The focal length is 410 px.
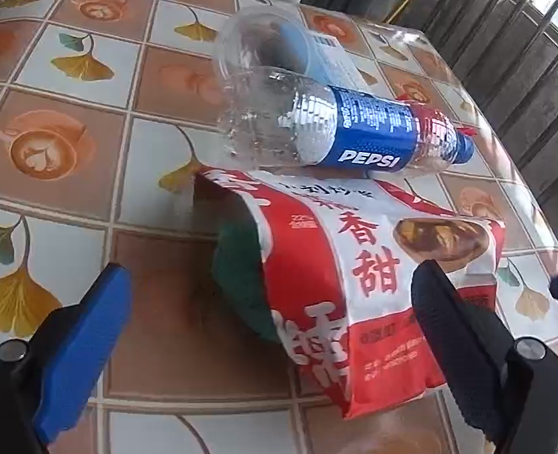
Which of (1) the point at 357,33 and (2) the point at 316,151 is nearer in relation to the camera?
(2) the point at 316,151

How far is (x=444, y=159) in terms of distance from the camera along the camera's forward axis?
1.128 ft

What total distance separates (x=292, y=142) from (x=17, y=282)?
187 millimetres

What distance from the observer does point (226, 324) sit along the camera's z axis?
21.7 cm

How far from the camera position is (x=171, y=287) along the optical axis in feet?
0.709

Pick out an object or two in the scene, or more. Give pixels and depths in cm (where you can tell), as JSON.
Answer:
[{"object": "empty Pepsi bottle", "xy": [338, 130], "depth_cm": 27.1}, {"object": "tile-patterned table", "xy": [48, 150], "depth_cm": 22.7}, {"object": "clear plastic cup", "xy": [263, 44]}]

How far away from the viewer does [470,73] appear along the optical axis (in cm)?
136.5

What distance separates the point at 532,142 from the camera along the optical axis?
1.087 metres

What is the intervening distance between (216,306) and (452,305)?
150mm

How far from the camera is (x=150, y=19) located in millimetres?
359

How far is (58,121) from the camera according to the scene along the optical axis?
243mm

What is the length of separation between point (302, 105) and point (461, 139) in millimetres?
182

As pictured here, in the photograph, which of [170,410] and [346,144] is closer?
[170,410]

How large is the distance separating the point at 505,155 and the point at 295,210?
42.8 centimetres

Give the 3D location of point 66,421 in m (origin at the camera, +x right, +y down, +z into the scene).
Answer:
(-0.042, 0.041, 0.070)

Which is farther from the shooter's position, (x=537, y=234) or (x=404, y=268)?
(x=537, y=234)

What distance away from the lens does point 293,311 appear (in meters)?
0.172

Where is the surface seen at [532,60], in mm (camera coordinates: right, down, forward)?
(835, -507, 1083)
